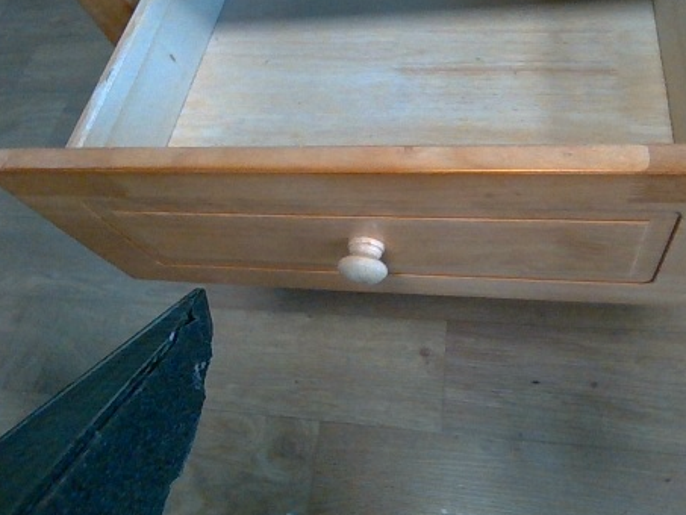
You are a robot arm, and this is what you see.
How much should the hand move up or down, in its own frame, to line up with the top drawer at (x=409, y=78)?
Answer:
down by 8.3 cm
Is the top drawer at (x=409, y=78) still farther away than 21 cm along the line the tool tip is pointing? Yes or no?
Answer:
yes
